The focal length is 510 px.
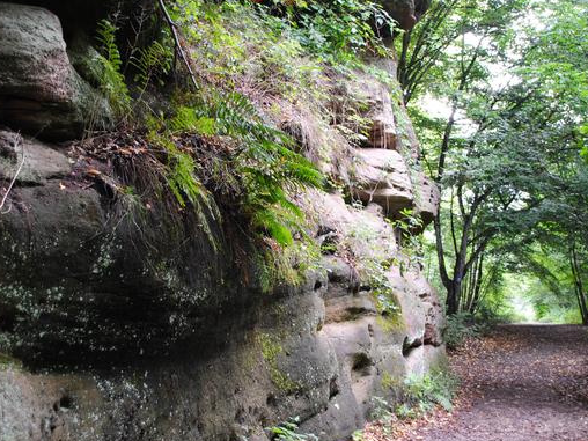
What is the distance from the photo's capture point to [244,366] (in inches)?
211

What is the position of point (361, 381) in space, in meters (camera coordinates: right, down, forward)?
(1.06, 2.51, 7.92)

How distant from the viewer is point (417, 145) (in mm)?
14625

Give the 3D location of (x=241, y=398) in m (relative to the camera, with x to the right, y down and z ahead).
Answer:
(-0.53, 1.80, 5.15)

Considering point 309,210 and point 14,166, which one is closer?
point 14,166

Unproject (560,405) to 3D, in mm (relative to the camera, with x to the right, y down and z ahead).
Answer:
(5485, 3806, 10262)

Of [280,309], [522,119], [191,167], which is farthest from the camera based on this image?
[522,119]

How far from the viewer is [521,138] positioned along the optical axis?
1502 cm

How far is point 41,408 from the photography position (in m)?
3.34

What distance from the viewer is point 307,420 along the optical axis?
6.17 meters

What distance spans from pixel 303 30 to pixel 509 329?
59.7ft

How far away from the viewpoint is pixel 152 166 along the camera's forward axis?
4322mm

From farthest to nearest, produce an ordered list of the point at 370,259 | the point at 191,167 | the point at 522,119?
the point at 522,119, the point at 370,259, the point at 191,167

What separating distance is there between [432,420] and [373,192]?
456 cm

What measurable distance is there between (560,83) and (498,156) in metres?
3.26

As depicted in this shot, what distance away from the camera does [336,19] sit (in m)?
9.84

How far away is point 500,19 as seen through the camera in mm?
18295

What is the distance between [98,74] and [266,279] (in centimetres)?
243

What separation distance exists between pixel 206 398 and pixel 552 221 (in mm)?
14336

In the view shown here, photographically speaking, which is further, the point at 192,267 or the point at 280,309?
the point at 280,309

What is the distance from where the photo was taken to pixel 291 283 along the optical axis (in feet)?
20.2

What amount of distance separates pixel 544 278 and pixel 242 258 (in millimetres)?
20128

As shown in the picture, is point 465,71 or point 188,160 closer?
point 188,160
